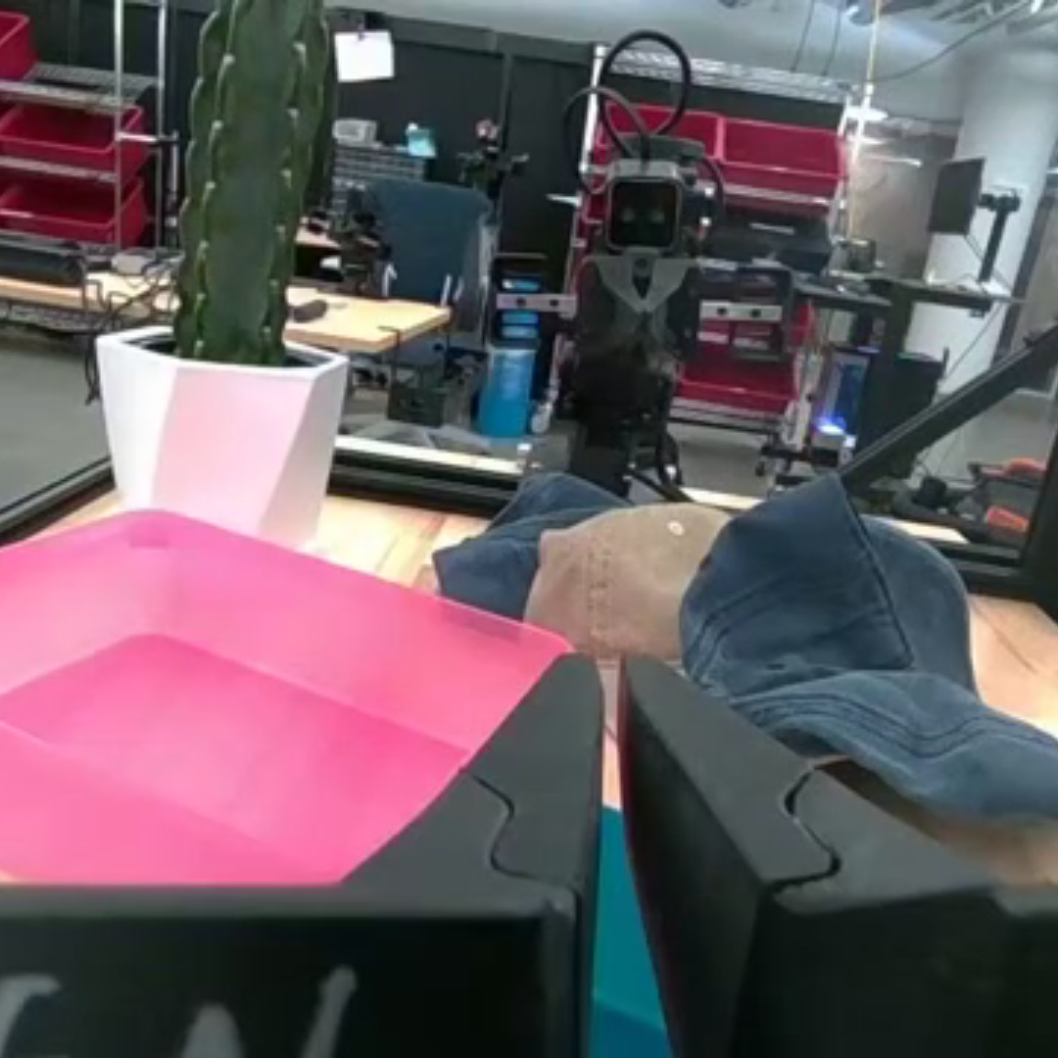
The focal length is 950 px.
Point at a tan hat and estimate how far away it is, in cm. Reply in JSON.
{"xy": [618, 562], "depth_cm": 51.2}
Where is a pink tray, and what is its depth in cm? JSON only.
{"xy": [142, 700], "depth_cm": 45.0}
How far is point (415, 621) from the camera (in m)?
0.45
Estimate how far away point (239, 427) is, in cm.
53.5
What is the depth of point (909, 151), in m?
4.76
